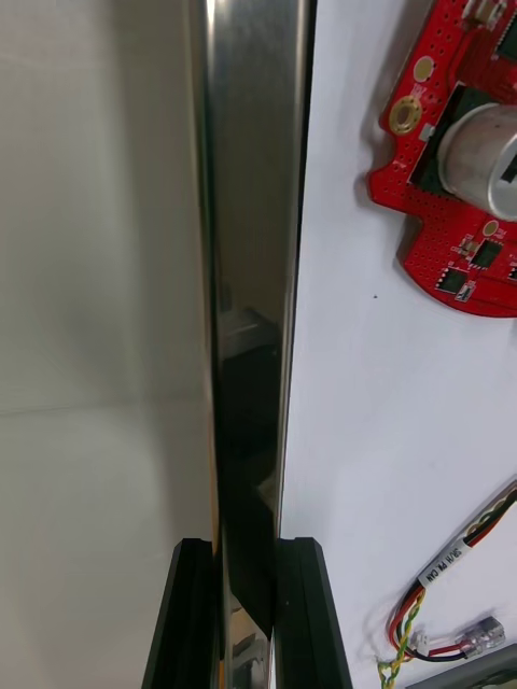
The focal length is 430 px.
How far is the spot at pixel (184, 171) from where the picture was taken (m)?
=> 0.084 meters
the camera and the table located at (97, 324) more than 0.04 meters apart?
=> yes
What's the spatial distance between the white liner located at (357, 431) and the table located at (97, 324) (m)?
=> 0.091 meters
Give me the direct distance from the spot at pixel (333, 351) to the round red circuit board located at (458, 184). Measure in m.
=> 0.054 meters
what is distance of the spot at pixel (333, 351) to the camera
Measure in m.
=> 0.124 meters
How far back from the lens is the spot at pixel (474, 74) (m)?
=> 0.083 meters
